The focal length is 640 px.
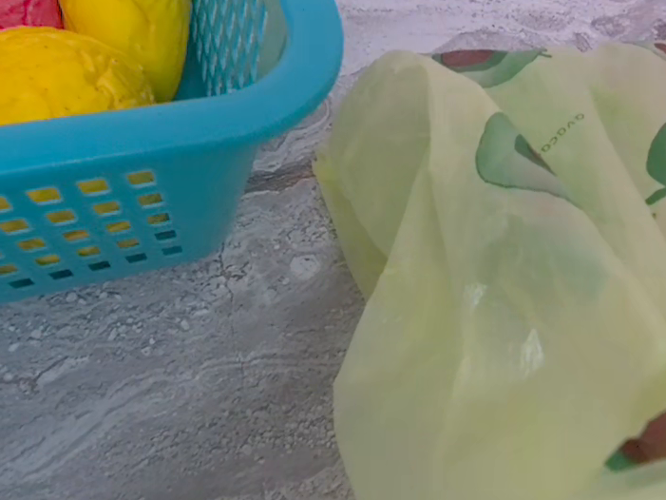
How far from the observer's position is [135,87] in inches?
8.79

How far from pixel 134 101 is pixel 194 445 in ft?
0.34

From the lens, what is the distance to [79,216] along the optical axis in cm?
20.3

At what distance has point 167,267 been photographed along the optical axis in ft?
0.84

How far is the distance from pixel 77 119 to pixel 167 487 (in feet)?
0.36

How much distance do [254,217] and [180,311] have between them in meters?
0.04

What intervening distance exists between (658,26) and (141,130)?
0.30m

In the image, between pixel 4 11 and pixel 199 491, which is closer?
pixel 199 491

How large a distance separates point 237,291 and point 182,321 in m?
0.02

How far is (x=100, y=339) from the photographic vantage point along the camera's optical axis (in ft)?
0.80

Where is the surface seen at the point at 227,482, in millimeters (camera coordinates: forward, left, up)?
(219, 29, -68)

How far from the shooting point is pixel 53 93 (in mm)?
203

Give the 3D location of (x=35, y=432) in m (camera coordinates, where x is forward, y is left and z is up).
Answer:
(0.229, 0.086, -0.052)

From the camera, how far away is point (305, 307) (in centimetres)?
24.8

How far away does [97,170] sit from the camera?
0.545 ft

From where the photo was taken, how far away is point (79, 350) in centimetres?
24.1

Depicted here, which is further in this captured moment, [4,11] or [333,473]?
[4,11]

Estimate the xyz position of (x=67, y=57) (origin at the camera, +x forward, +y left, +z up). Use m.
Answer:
(0.212, 0.073, 0.053)

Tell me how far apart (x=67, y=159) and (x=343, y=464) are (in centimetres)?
11.9

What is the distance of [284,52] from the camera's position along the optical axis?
171 mm
